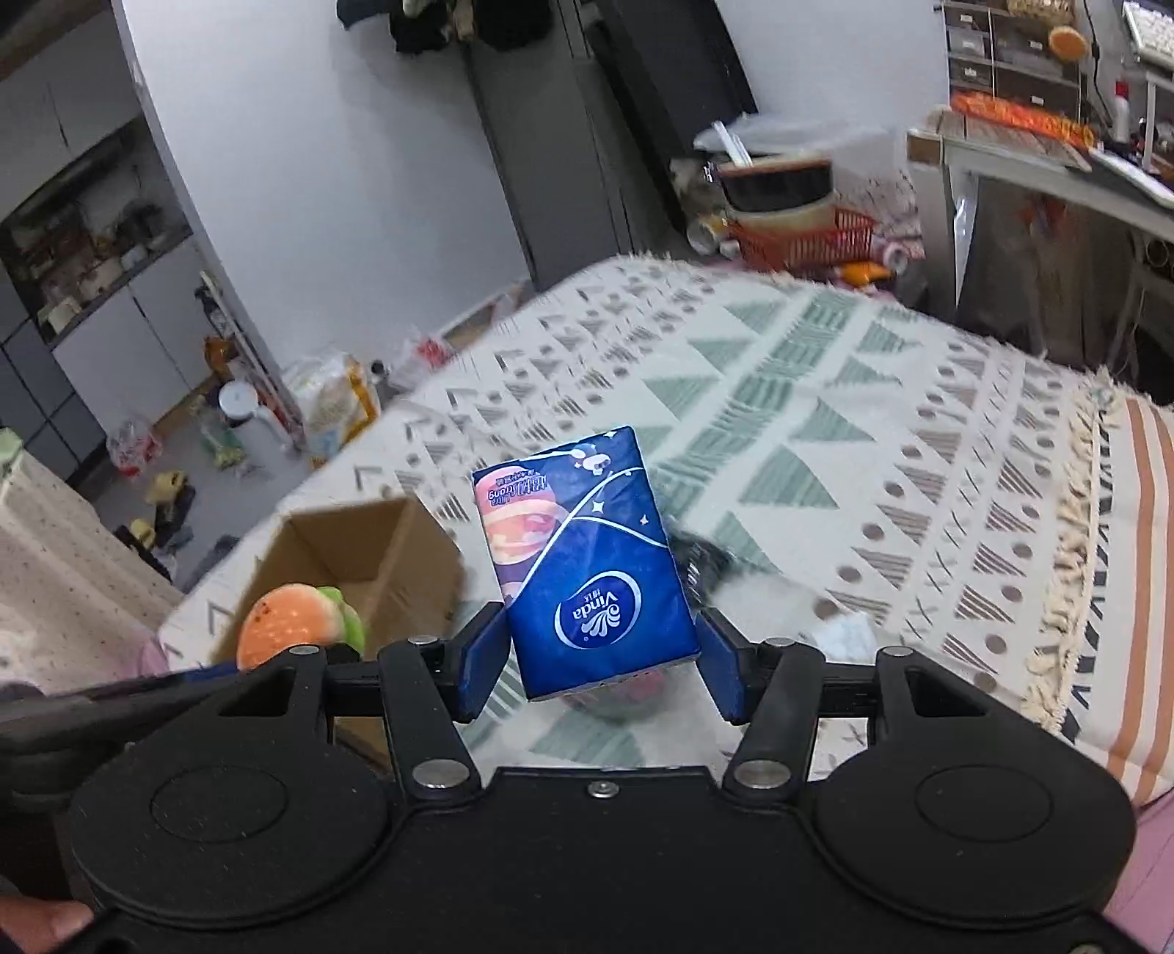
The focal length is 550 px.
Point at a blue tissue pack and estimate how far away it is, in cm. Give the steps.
Location: (584, 573)
Endpoints: (550, 449), (616, 680)
Size in pixels = √((616 - 550)² + (680 - 449)²) = 240 px
Physical size ≈ 6.2 cm
Depth = focal length · physical size / size in pixels = 550 · 6.2 / 240 = 14.2 cm
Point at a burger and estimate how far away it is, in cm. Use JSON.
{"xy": [290, 624], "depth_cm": 17.2}
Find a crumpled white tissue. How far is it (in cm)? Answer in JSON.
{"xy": [852, 635], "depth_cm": 29.7}
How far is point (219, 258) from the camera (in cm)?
105.8
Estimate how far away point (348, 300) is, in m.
1.376
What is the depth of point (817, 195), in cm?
60.0
